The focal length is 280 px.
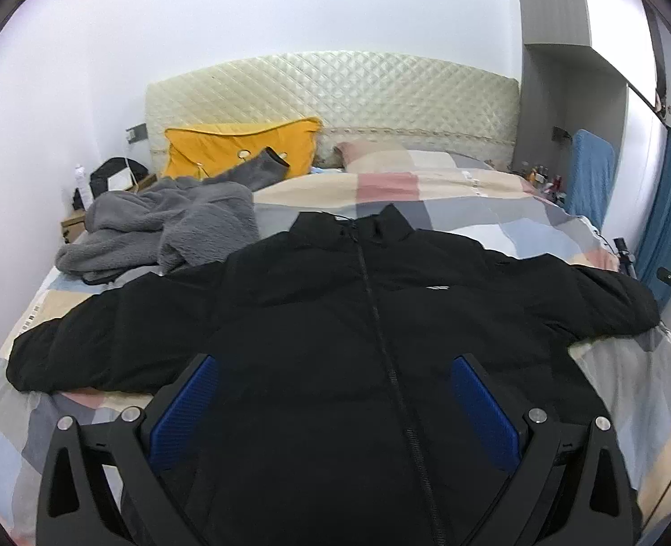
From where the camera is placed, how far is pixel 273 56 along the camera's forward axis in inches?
32.67

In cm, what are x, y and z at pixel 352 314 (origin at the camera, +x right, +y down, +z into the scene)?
(2.1, 5.2, 34.7)

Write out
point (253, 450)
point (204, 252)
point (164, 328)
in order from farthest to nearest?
point (204, 252)
point (164, 328)
point (253, 450)

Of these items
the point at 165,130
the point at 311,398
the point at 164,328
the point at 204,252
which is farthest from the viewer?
the point at 165,130

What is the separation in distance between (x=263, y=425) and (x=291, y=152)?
0.87m

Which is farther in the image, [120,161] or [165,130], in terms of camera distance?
[120,161]

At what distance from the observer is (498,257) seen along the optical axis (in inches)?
17.06

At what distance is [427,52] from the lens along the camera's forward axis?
2.862 feet

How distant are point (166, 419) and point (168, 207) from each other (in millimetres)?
707

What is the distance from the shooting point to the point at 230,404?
0.805ft

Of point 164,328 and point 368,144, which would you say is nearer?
point 164,328

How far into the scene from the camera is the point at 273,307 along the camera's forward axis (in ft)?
1.19

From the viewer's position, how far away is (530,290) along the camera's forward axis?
1.182ft

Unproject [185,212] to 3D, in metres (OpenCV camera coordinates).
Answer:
(-0.318, -0.129, 0.517)

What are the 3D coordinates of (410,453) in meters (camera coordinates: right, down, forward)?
(0.062, 0.146, 0.185)

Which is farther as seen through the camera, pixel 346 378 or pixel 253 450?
pixel 346 378

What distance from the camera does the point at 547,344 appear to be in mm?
286

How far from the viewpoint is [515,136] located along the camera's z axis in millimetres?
1028

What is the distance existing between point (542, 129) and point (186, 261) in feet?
5.37

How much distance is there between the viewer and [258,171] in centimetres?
81.2

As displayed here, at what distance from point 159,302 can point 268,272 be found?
0.556ft

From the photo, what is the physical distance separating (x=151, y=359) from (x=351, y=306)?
270mm

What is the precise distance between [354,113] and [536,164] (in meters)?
1.02
